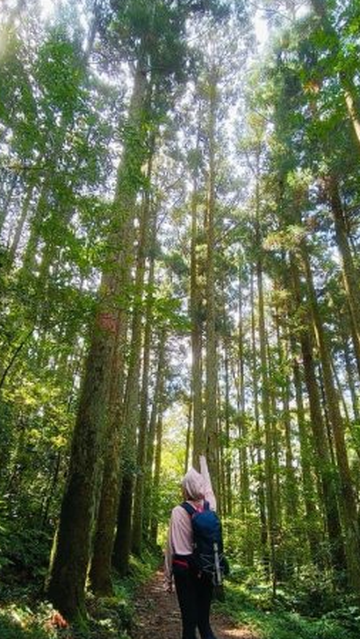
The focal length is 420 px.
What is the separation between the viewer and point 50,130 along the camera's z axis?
5060 mm

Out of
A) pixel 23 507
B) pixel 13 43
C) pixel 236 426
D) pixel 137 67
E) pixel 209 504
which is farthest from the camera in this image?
pixel 236 426

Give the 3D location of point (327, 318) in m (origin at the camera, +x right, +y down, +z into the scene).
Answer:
(5.16, -0.01, 14.64)

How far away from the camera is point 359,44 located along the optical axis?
422cm

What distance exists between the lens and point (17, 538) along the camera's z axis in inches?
244

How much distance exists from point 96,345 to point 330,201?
277 inches

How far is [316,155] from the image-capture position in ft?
31.9

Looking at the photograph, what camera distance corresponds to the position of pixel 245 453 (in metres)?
18.5

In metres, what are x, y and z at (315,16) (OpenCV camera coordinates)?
(2.99, -6.66, 9.84)

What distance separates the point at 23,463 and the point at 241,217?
10.3 meters

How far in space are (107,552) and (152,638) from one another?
1531 mm

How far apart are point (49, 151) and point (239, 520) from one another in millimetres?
15038

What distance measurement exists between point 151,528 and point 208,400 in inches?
557

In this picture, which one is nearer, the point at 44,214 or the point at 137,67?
the point at 44,214

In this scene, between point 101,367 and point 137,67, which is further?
point 137,67

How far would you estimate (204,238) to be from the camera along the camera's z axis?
14.4 metres

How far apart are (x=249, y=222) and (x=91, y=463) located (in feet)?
35.0

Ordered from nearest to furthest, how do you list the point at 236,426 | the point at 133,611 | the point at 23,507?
the point at 133,611 < the point at 23,507 < the point at 236,426

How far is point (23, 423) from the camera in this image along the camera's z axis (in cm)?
779

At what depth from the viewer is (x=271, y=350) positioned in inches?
630

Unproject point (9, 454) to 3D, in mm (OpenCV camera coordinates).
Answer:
(-3350, 2663, 7958)

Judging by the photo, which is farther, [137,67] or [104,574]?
[137,67]

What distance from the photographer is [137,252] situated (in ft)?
37.2
